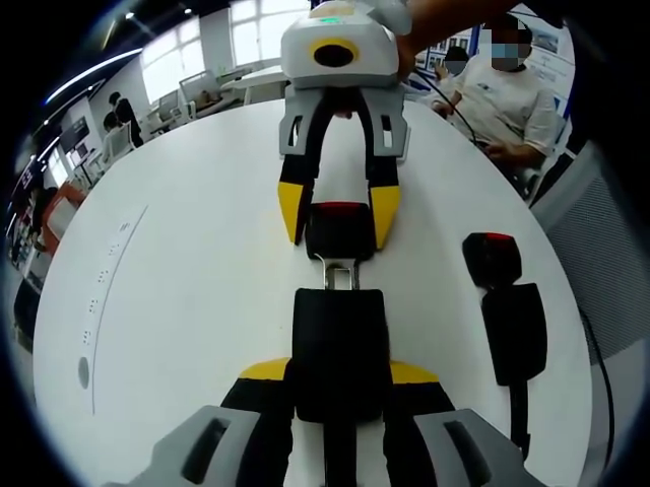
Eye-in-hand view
<question>Could you check if point 309,108 is closer to the camera than 6.3 centimetres? (yes/no)</question>
<answer>No</answer>
<question>Looking at this photo, what's the depth of point 201,387? (Unit: centimetres)</question>
<answer>11.0</answer>
<question>What distance is point 279,349 from the camera at? (Unit: centimetres)</question>
<answer>13.0</answer>
